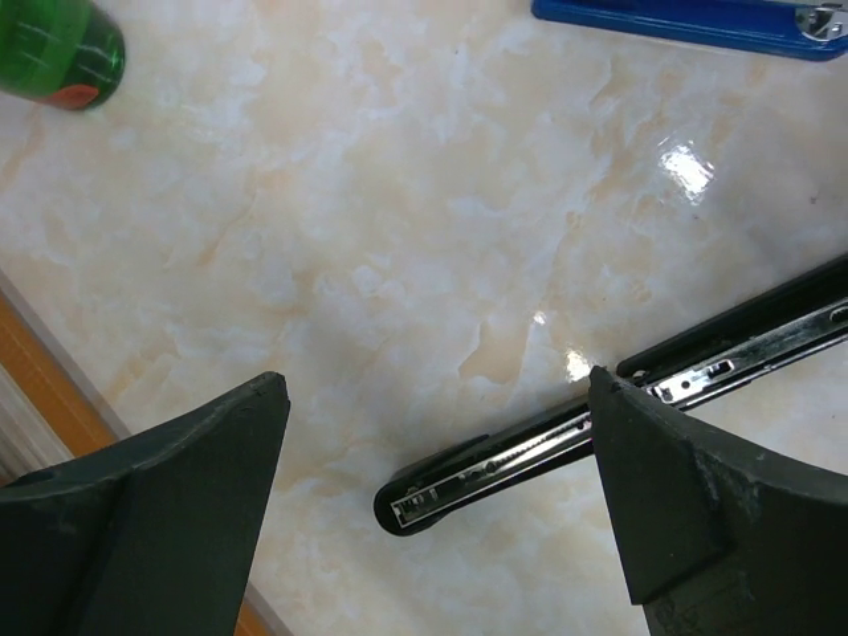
Q: Is the blue stapler less than 350 mm from where the fingers end?
A: Yes
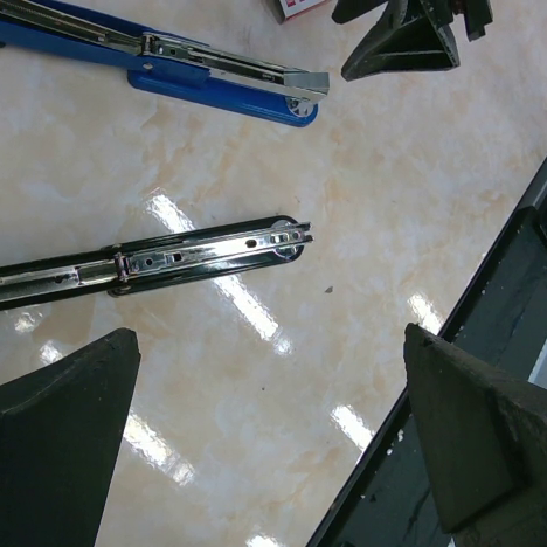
Q: Is the blue stapler less than 90 mm from where the fingers end?
A: No
